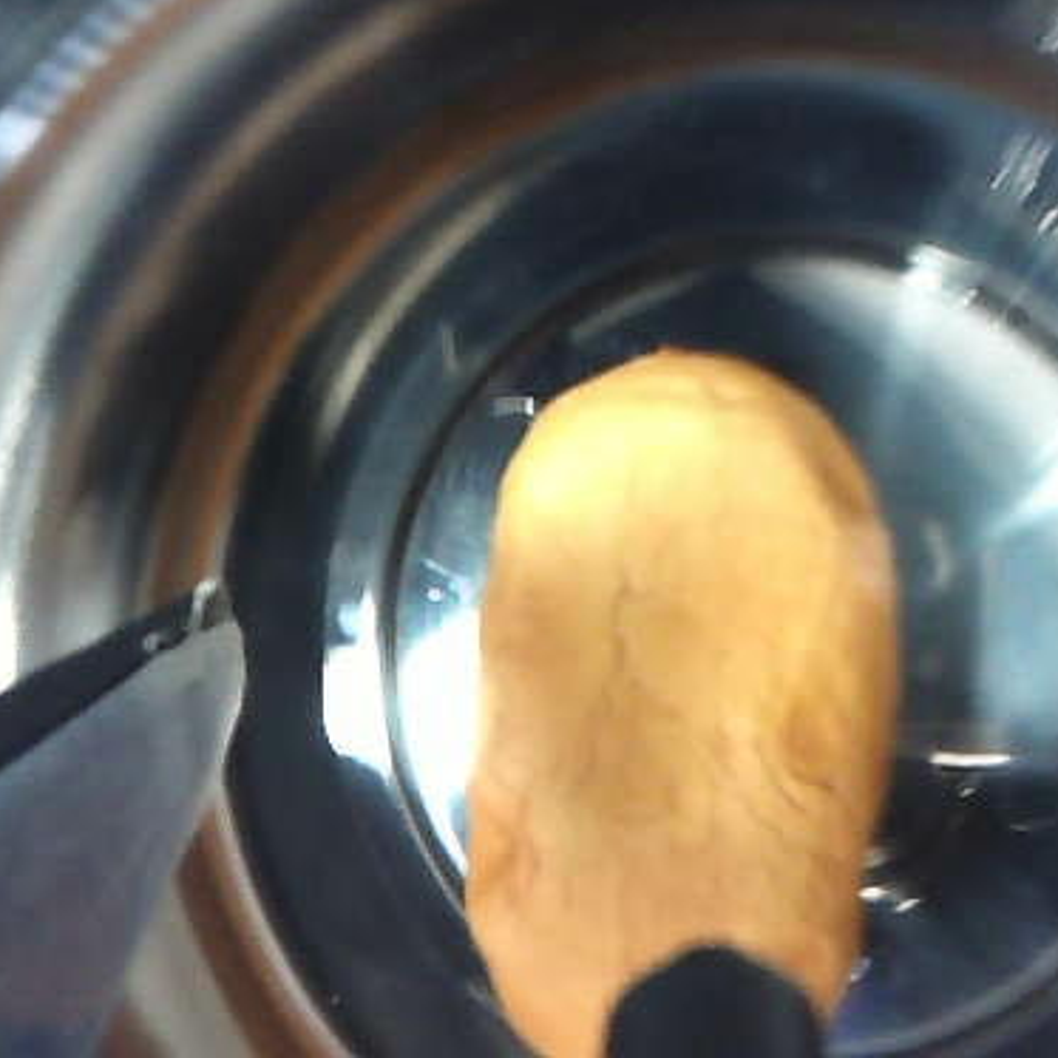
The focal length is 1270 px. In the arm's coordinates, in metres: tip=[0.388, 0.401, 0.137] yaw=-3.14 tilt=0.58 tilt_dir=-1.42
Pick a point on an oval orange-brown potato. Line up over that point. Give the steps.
Oval orange-brown potato: at (676, 676)
Going straight down, the gripper lands at: (691, 620)
Error right in the image ≈ 0.000 m
Error up in the image ≈ -0.005 m
Image right, in the arm's axes = (cos(yaw), sin(yaw)) = (cos(-3.14), sin(-3.14)) = (-1.000, -0.002)
Image up, in the arm's axes = (-sin(yaw), cos(yaw)) = (0.002, -1.000)
Move = error right · image right + error up · image up = 0.000 · (-1.000, -0.002) + (-0.005) · (0.002, -1.000) = (0.000, 0.005) m
New position = tip + move = (0.388, 0.401) + (0.000, 0.005) = (0.388, 0.406) m
Distance to move = √(0.000² + 0.005²) = 0.005 m
Lined up to begin with (within 0.02 m)? 0.005 < 0.02, so yes
